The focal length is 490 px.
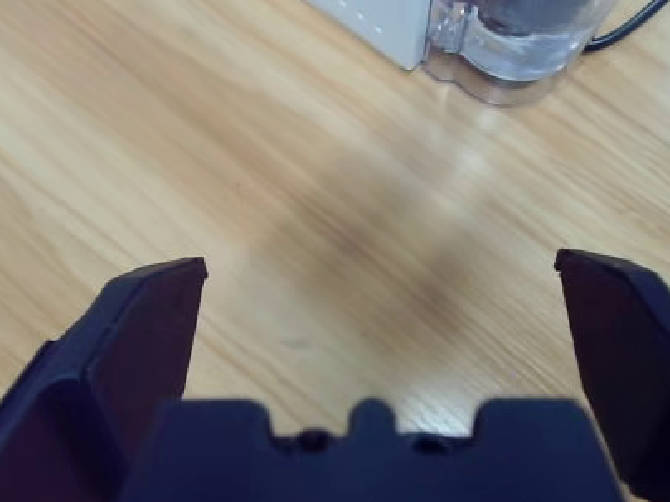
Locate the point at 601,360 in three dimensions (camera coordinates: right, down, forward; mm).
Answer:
(55, 22, 96)

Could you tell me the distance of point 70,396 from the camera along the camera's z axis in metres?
0.075

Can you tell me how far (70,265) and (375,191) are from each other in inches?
6.52

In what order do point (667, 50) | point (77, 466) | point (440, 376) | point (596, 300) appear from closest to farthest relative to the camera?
point (77, 466) → point (596, 300) → point (440, 376) → point (667, 50)

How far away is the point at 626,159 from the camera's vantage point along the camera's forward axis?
0.255 m

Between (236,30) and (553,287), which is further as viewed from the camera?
(236,30)

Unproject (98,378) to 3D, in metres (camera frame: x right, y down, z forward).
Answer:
(-0.036, 0.020, 0.077)

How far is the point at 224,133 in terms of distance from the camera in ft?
0.913

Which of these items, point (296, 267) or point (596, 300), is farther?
point (296, 267)

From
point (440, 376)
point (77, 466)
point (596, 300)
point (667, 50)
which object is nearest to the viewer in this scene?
point (77, 466)

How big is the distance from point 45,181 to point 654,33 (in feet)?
1.129

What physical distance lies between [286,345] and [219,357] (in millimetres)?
34

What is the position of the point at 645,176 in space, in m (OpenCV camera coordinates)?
(0.164, -0.040, 0.252)

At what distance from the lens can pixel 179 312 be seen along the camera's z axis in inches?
4.36

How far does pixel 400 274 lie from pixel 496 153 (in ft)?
0.275

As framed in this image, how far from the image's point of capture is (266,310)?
0.838ft

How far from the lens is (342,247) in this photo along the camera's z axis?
0.259m

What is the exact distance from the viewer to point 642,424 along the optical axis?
0.078m

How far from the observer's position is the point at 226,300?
0.258 m

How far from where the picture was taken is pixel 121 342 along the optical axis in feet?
0.282

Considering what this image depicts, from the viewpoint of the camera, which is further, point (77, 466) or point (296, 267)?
point (296, 267)

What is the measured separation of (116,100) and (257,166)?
8.9cm

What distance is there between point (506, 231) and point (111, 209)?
8.26 inches
